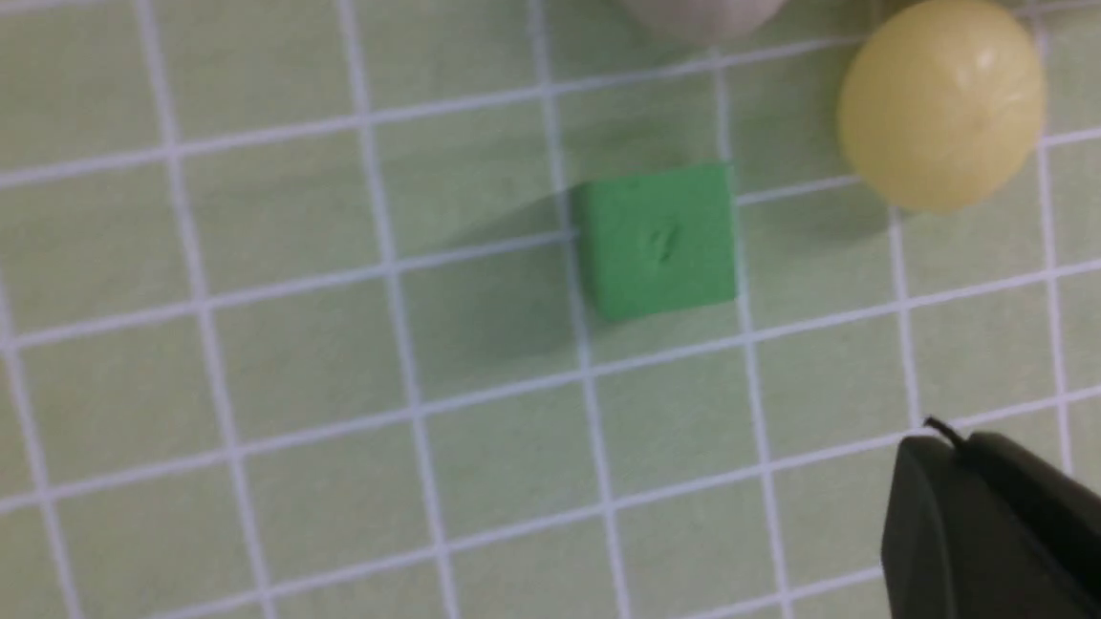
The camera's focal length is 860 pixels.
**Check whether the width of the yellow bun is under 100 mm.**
Yes

